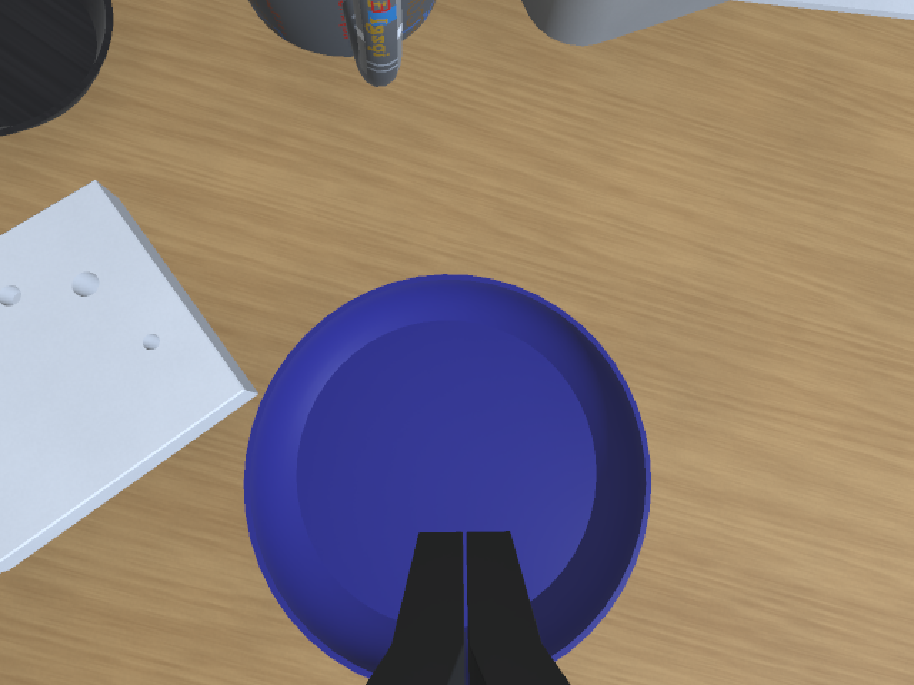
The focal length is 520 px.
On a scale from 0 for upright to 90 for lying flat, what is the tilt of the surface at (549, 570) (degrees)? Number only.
90
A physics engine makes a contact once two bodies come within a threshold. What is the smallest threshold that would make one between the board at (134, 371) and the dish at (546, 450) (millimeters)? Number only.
8
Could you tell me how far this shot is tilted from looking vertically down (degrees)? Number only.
11
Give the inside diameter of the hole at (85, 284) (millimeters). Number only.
7
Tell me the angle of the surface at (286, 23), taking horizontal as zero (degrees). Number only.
80
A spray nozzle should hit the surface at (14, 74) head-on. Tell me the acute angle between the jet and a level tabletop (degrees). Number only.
90
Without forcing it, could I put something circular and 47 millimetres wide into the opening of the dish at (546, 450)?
yes
